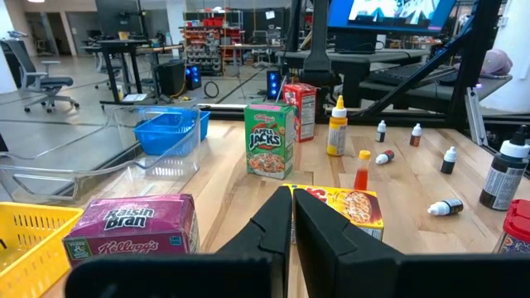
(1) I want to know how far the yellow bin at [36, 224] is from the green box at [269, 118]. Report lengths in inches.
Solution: ~13.7 inches
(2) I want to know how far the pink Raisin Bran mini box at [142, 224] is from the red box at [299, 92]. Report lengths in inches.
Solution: ~19.1 inches
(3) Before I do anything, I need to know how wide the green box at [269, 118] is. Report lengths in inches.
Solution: Just about 3.3 inches.
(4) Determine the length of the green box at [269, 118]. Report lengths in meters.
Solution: Estimated 0.134 meters.
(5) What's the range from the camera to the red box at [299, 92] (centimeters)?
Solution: Roughly 60.1 centimeters.
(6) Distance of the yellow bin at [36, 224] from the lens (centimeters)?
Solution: Depth: 32.9 centimeters.
